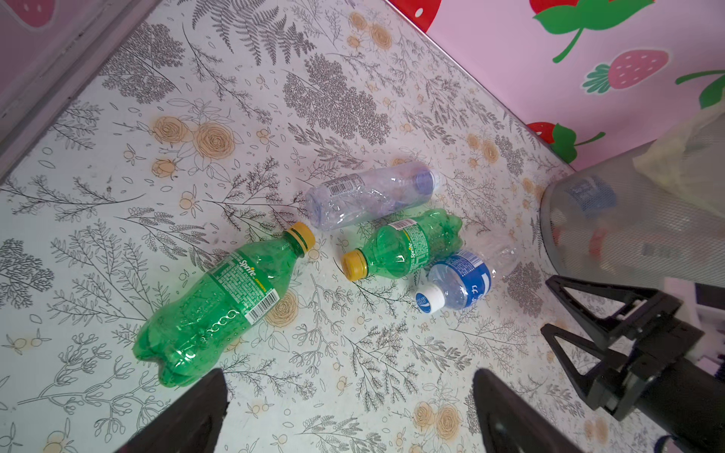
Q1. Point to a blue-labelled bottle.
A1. (461, 280)

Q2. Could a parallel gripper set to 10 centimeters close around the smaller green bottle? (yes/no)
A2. yes

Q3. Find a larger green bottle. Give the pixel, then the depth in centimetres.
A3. (219, 302), 20 centimeters

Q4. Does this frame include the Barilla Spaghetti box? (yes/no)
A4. no

